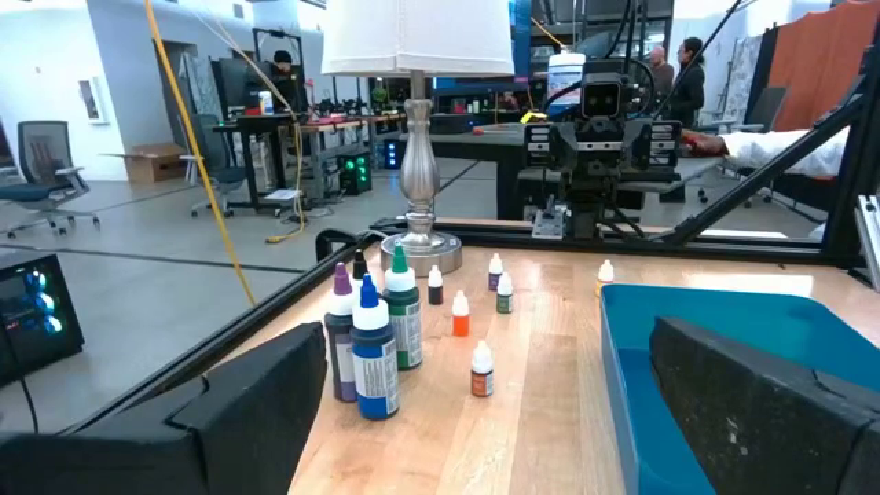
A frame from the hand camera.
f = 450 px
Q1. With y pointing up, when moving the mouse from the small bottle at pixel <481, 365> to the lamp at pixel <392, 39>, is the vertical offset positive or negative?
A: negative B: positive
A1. B

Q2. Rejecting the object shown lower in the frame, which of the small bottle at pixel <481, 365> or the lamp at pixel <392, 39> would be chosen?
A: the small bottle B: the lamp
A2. B

